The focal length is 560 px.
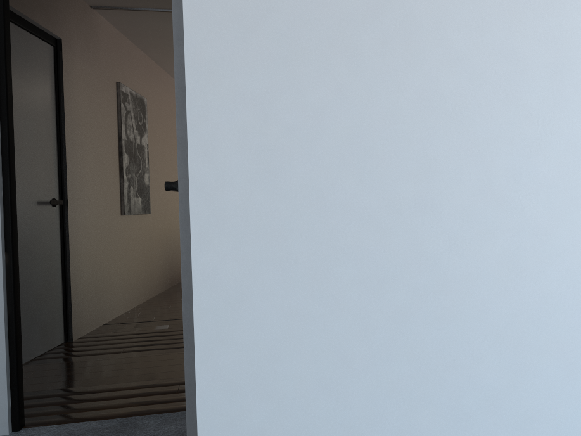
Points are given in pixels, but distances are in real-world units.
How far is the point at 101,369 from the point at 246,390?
2.57 m

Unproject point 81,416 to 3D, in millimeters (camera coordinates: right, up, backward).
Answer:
(-911, -869, -2580)

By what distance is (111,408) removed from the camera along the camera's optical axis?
2651 mm

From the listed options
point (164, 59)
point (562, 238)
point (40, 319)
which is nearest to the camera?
point (562, 238)

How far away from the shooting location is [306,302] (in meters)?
1.01

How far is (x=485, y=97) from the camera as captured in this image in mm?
983

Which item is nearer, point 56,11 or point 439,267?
point 439,267

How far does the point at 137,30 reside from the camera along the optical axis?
5142mm

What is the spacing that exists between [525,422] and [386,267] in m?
0.39

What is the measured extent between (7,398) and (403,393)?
200 centimetres

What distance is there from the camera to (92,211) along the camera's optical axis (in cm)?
447

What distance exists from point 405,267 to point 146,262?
5.05m

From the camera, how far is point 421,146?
0.99 metres

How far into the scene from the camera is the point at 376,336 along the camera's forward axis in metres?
1.00

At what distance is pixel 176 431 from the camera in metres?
2.32

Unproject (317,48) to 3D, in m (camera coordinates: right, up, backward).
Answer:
(0.05, 0.30, -1.00)

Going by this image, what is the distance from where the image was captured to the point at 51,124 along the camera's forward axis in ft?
13.0

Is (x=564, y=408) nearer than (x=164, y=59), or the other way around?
(x=564, y=408)

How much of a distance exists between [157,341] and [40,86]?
1.84m

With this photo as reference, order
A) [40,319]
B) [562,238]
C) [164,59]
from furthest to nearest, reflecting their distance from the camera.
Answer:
[164,59] → [40,319] → [562,238]

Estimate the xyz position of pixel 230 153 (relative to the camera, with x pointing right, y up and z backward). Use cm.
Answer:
(-11, 12, -101)

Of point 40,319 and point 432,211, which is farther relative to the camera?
point 40,319

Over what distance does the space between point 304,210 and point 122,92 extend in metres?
4.51
